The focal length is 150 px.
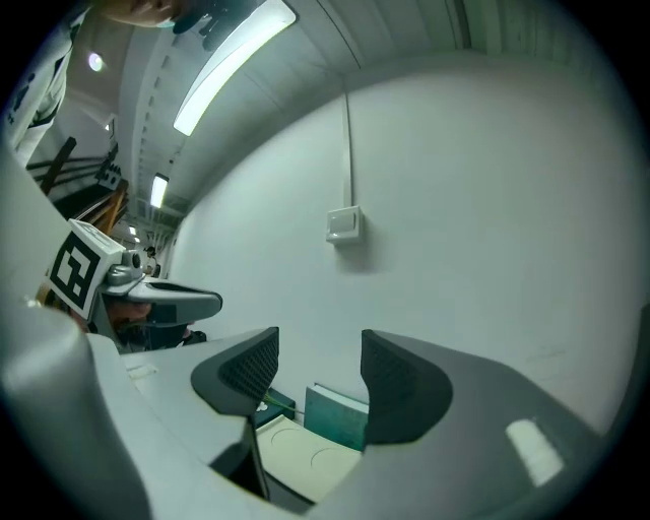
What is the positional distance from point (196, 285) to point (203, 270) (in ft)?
0.57

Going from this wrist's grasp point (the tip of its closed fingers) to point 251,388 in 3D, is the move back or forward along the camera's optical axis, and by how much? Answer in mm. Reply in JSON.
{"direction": "back", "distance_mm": 46}

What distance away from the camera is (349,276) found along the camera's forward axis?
0.37 meters

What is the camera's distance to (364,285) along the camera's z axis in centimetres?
34.5

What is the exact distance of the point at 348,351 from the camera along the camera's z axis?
32.2 cm

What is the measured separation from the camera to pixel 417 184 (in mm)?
327

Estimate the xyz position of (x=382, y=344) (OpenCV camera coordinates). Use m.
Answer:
(0.029, 0.044, 0.067)

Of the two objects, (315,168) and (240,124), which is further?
(240,124)

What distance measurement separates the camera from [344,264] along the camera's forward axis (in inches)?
15.08

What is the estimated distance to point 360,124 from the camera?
0.48 meters

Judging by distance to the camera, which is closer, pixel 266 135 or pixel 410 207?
pixel 410 207

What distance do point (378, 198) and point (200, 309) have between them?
0.42 m

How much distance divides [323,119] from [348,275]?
770 mm

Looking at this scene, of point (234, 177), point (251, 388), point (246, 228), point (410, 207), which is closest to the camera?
point (251, 388)

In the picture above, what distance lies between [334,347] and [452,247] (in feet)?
1.15

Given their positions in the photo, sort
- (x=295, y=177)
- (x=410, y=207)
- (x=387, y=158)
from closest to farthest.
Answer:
(x=410, y=207)
(x=387, y=158)
(x=295, y=177)

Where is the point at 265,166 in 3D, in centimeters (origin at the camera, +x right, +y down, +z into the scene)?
(-32.5, -51.4, 77.2)

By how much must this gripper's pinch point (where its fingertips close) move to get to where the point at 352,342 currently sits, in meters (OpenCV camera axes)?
(0.077, 0.147, 0.217)

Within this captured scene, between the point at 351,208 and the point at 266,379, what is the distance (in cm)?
35.8

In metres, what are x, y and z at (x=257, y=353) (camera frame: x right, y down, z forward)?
(-0.034, 0.052, 0.069)

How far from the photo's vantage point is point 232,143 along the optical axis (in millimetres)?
1279

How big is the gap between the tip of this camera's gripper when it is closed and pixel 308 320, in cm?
31.8

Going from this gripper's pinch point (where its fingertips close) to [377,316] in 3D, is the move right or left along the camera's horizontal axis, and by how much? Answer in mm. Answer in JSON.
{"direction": "right", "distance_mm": 126}

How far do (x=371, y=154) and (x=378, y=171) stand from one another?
0.08 m

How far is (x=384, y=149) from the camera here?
397mm

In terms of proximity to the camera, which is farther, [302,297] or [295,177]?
[295,177]

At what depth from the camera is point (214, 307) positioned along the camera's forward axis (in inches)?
5.94
